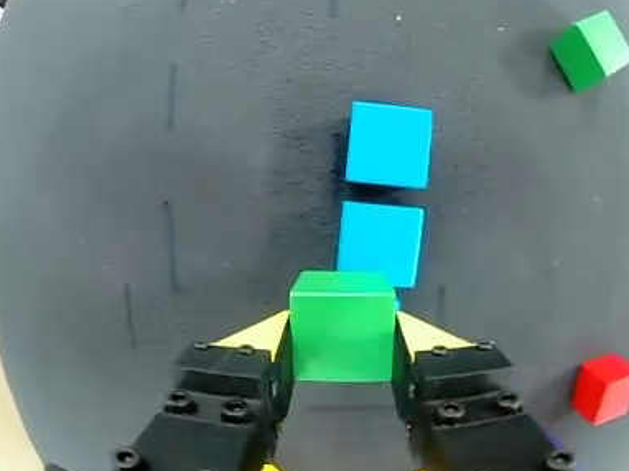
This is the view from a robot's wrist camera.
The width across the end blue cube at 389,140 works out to 1.2 inches.
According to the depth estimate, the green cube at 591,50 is 4.8 inches from the camera.
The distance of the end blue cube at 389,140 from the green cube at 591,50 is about 4.4 inches.
